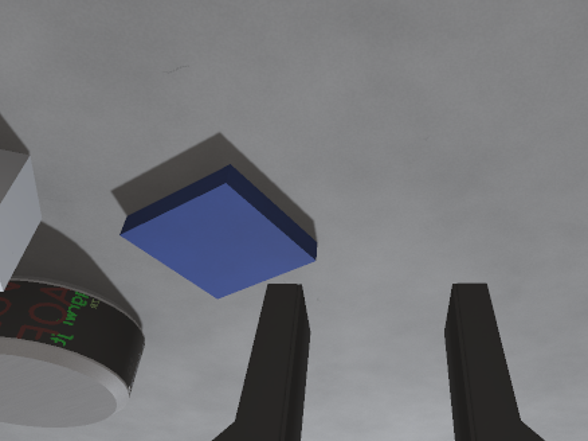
Along the gripper's axis, how far is the can ahead of the jaws?

1.1 inches.

By how much should the gripper move forward to bring its tips level with the tile at (220, 234)?

2.1 inches.

need to line the fingers up with the tile at (220, 234), which way, left or right?

Left.

Please report the left/right offset of the can from the gripper.

Left by 5.1 inches.

